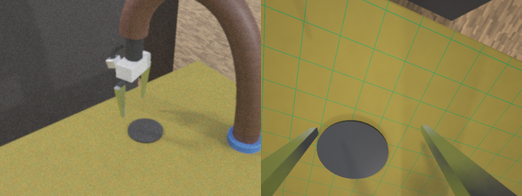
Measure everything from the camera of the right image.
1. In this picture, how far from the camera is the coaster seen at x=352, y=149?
156 mm
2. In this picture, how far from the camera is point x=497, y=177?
198 mm
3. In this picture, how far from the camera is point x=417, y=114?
154 mm
